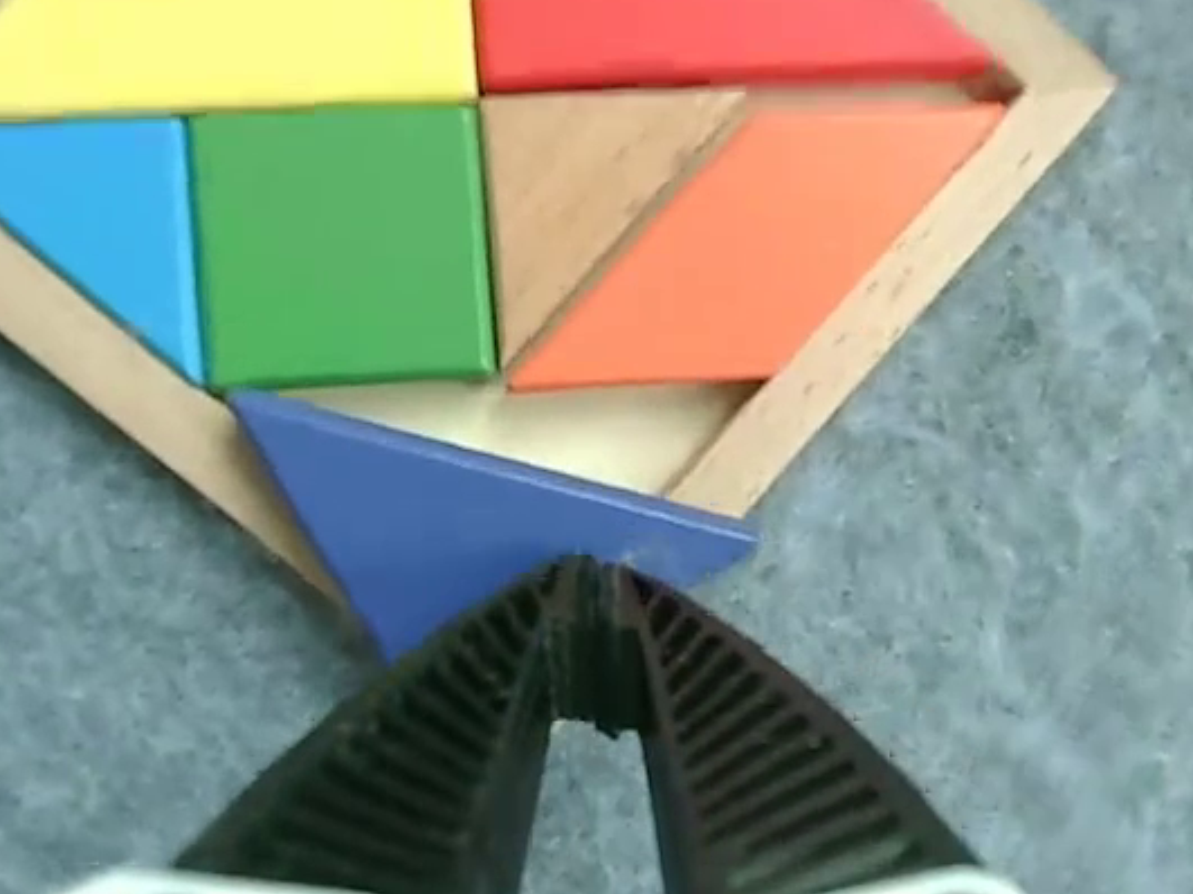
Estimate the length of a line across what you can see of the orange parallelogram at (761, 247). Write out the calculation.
Physical size ~ 2.6 cm
Endpoints: (689, 180), (830, 312)
Size in pixels = sqrt((830 - 689)**2 + (312 - 180)**2) = 193 px
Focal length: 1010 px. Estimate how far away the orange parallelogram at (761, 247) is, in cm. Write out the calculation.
Depth = focal length * physical size / size in pixels = 1010 * 2.6 / 193 = 13.6 cm
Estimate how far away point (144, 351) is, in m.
0.128
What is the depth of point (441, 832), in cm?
8.3
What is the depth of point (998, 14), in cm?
13.7
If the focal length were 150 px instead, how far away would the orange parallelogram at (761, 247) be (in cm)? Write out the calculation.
Depth = focal length * physical size / size in pixels = 150 * 2.6 / 193 = 2.0 cm
